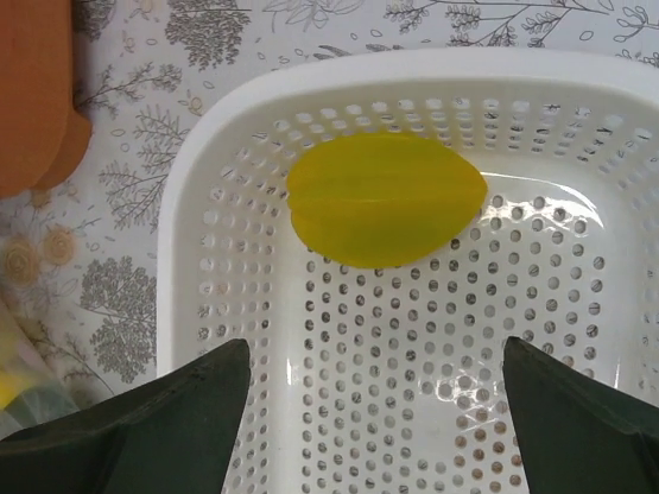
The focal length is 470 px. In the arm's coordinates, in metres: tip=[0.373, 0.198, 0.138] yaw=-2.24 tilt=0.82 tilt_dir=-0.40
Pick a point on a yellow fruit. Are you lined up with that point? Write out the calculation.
Yellow fruit: at (378, 201)
Going straight down, the gripper lands at: (437, 305)
Gap right in the picture ≈ -0.017 m
Gap up in the picture ≈ 0.053 m
Picture right, in the arm's axes = (cos(yaw), sin(yaw)) = (cos(-2.24), sin(-2.24)) = (-0.620, -0.784)
Picture up, in the arm's axes = (-sin(yaw), cos(yaw)) = (0.784, -0.620)
Move = gap right × picture right + gap up × picture up = -0.017 × (-0.620, -0.784) + 0.053 × (0.784, -0.620) = (0.052, -0.020) m
Goal = tip + move = (0.373, 0.198) + (0.052, -0.020) = (0.425, 0.178) m
Distance to move = √(0.052² + (-0.020)²) = 0.056 m
Lined up (within 0.02 m)? 0.056 ≥ 0.02, so no
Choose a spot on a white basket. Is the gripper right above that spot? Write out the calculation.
White basket: at (608, 252)
Going straight down, the gripper lands at: (437, 305)
Gap right in the picture ≈ 0.087 m
Gap up in the picture ≈ 0.030 m
Picture right, in the arm's axes = (cos(yaw), sin(yaw)) = (cos(-2.24), sin(-2.24)) = (-0.620, -0.784)
Picture up, in the arm's axes = (-sin(yaw), cos(yaw)) = (0.784, -0.620)
Move = gap right × picture right + gap up × picture up = 0.087 × (-0.620, -0.784) + 0.030 × (0.784, -0.620) = (-0.030, -0.087) m
Goal = tip + move = (0.373, 0.198) + (-0.030, -0.087) = (0.343, 0.111) m
Distance to move = √((-0.030)² + (-0.087)²) = 0.092 m
Lined up (within 0.02 m)? 0.092 ≥ 0.02, so no
